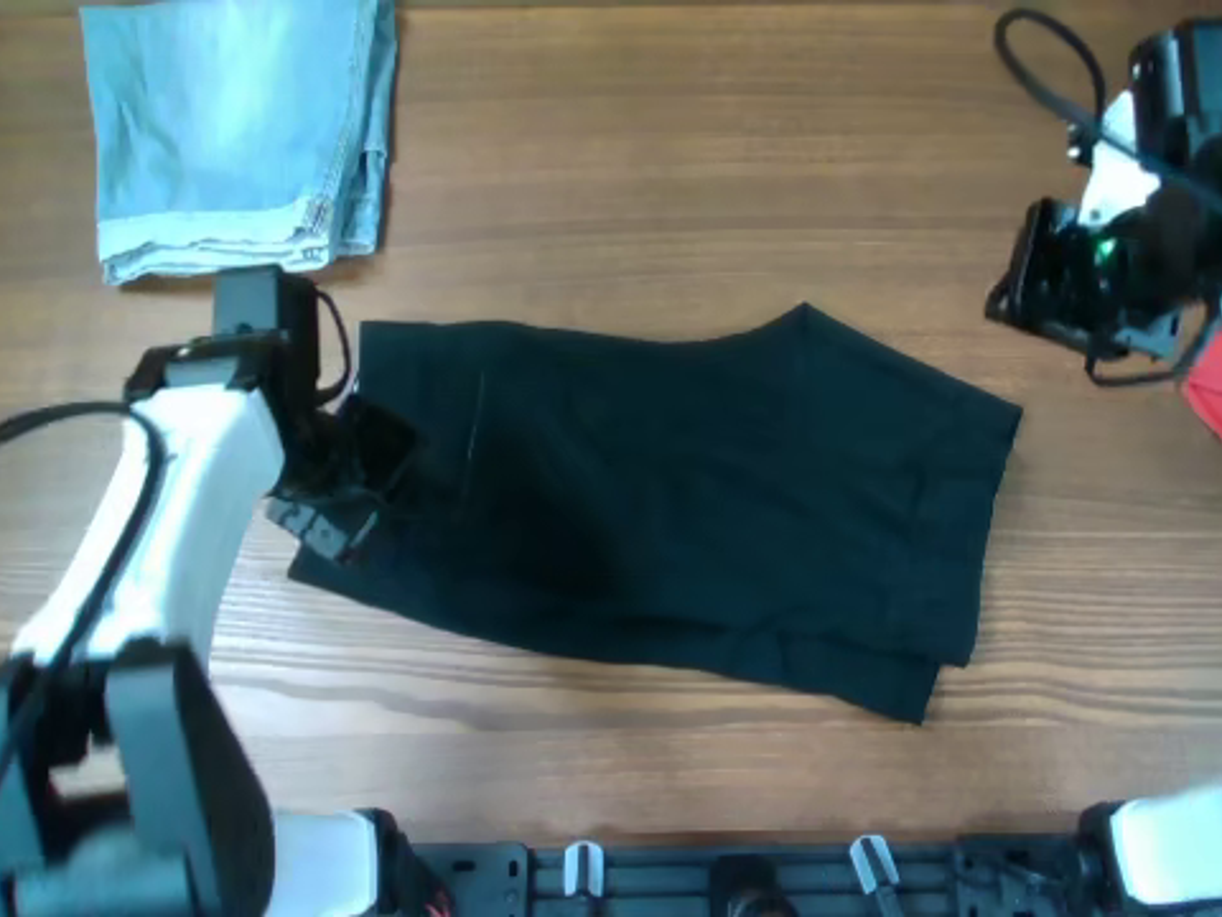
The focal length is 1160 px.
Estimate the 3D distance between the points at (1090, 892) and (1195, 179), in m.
0.44
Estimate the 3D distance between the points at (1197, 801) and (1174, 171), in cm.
31.2
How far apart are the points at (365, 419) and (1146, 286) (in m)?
0.49
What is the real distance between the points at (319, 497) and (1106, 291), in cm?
47.8
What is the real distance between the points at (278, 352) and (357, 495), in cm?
15.1
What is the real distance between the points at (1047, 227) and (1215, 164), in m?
0.15
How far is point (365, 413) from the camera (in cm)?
78.0
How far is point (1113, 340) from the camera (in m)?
0.64
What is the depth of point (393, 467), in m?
0.76
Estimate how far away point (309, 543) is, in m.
0.76
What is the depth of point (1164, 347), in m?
0.65
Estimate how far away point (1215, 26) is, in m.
0.53
